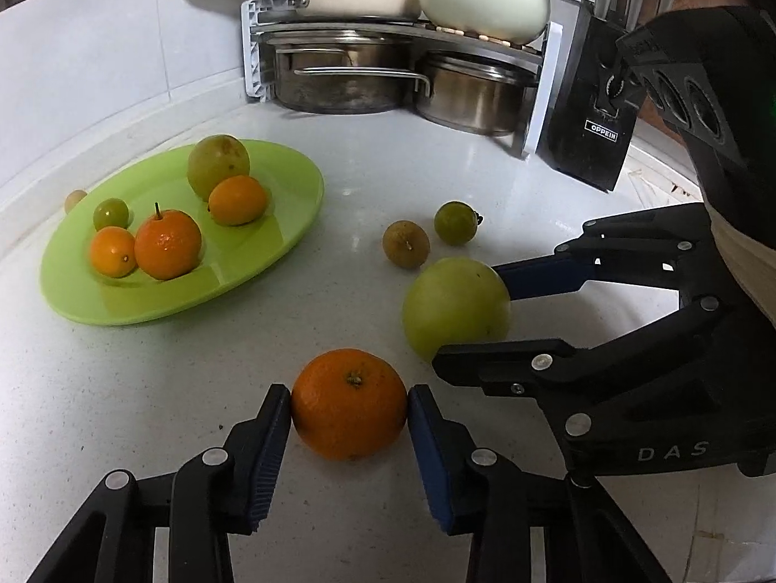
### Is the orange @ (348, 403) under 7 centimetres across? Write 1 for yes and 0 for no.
1

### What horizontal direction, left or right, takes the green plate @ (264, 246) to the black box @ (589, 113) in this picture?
right

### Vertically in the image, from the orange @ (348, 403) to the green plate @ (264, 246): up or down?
up

